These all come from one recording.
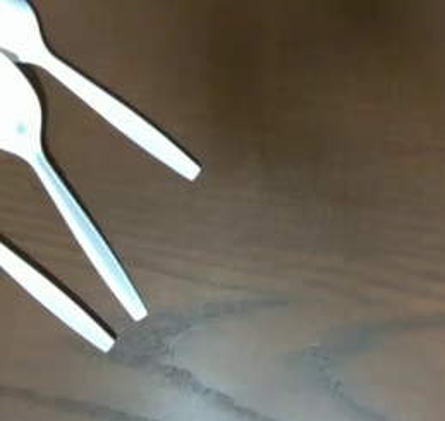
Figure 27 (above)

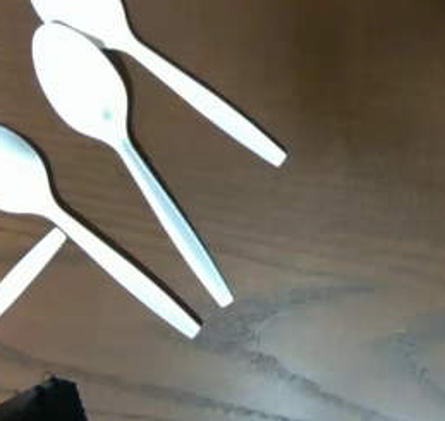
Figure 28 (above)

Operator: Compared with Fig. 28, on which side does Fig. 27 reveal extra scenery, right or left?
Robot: Right.
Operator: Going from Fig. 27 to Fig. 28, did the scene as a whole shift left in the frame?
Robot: No.
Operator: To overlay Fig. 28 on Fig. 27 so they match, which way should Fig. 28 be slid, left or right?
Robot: Left.
